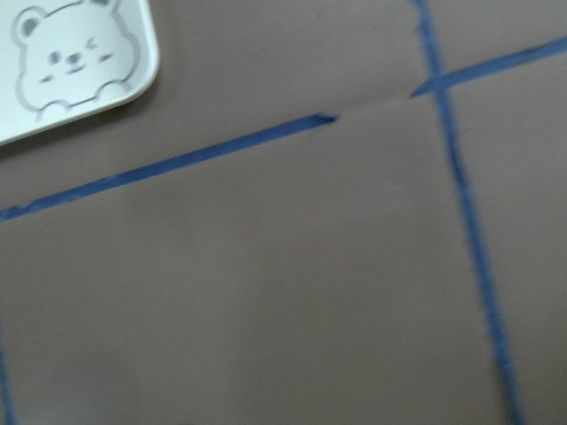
Question: Depth of the spot at (x=330, y=98) from the viewer?
Answer: 30.6 cm

Question: Report the point-to-point distance between the spot at (x=144, y=235) and the spot at (x=208, y=108).
Answer: 11.4 cm

Question: depth of the spot at (x=424, y=144)
Answer: 29.5 cm

Question: If I'm looking through this camera, how far away is the spot at (x=9, y=117)?
Answer: 34.7 cm

Question: Tell me how far into the scene the spot at (x=208, y=108) sits, measured from the camera.
Answer: 32.2 cm

Question: What's the depth of the spot at (x=481, y=143) in this frame?
Answer: 28.9 cm

Question: Can you tell how far the spot at (x=307, y=291) is from the camera?
Answer: 30.7 cm

